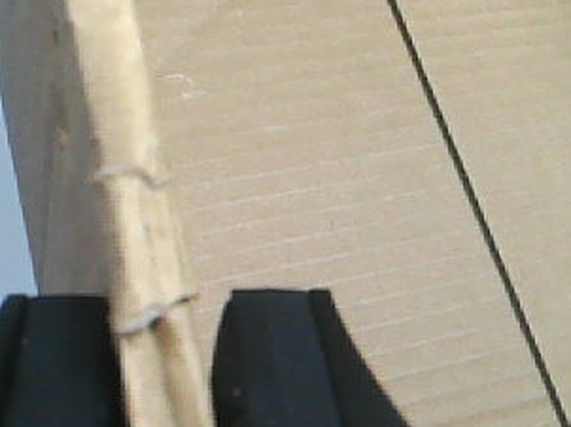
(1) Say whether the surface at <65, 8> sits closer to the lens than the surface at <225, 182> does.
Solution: Yes
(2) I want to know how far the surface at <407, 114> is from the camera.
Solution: ~33.7 cm
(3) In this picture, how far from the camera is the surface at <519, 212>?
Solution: ~35.0 cm
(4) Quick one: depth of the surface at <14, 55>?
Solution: ~13.2 cm
